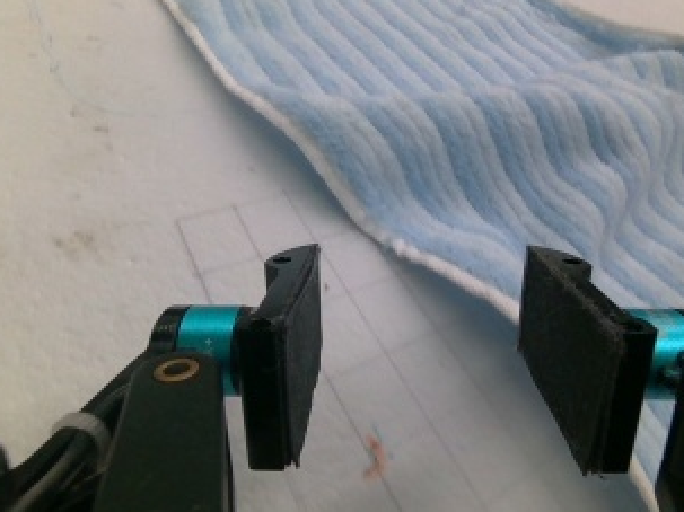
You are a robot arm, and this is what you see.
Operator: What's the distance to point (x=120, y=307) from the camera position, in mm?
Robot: 142
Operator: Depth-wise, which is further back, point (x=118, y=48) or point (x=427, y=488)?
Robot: point (x=118, y=48)
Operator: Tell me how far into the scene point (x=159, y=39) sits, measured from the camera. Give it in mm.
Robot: 236
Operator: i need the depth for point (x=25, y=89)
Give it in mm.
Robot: 196
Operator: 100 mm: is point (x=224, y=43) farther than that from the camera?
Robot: Yep
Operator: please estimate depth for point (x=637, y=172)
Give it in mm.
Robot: 209
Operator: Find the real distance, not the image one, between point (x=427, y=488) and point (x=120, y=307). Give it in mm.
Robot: 97
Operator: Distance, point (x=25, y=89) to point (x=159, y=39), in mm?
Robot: 65
